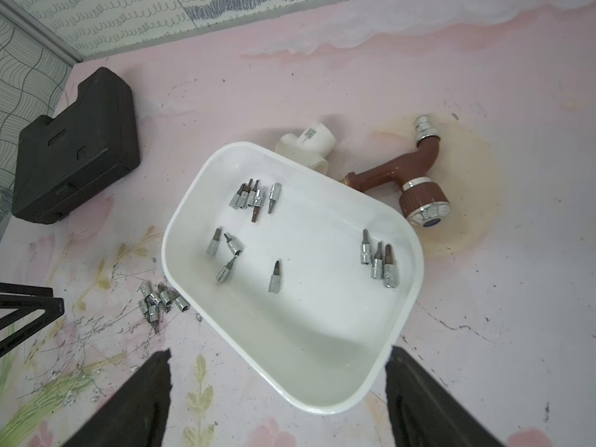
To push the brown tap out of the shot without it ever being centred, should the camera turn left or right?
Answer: left
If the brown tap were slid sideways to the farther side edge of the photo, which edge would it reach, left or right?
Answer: left
